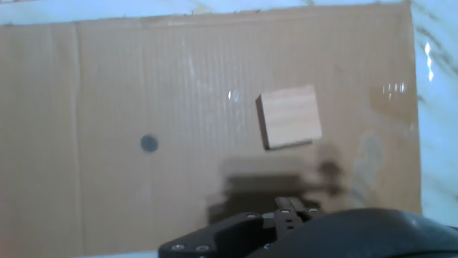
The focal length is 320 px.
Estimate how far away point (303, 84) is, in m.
0.420
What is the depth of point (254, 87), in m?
0.417
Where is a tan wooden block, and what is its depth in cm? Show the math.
Location: (288, 112)
Endpoints: (284, 90), (293, 144)
Size in pixels = sqrt((293 - 284)^2 + (144 - 90)^2) = 55 px
True size: about 6.1 cm
Depth = focal length * true size / size in pixels = 320 * 6.1 / 55 = 35.5 cm
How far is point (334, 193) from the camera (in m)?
0.421
